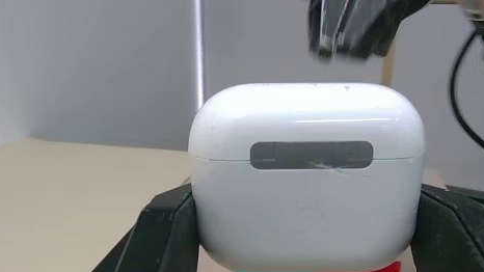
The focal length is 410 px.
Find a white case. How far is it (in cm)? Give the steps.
Pixel: (294, 194)
Endpoints: (192, 180), (421, 177)
Apparent size = √((421 − 192)² + (180 − 177)²) = 229 px
Actual size ≈ 4.8 cm
Depth = focal length × actual size / apparent size = 410 × 4.8 / 229 = 8.6 cm
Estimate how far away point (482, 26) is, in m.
0.272
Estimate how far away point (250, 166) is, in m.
0.083
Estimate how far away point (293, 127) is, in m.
0.081
